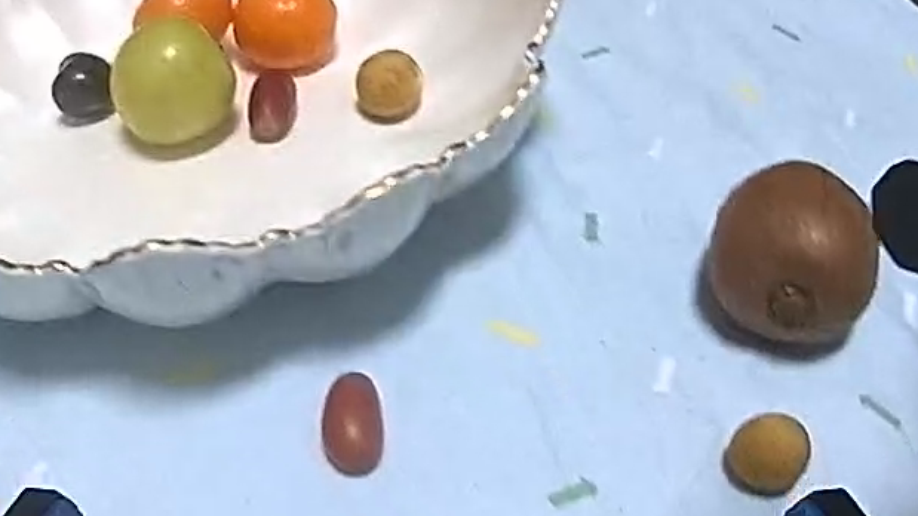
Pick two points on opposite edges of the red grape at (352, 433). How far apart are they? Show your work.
True span ≈ 3.0 cm
Edges: (352, 372), (352, 476)
Apparent span = 476 - 372 = 104 px
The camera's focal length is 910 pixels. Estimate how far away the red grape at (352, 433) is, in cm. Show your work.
Distance from the camera = focal length · true span / apparent span = 910 · 3.0 / 104 = 26.2 cm
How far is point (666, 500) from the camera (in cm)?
24.0
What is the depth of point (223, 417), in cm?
26.1
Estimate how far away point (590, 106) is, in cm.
37.0
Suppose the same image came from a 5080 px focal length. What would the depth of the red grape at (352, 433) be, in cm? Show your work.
Distance from the camera = focal length · true span / apparent span = 5080 · 3.0 / 104 = 146.5 cm
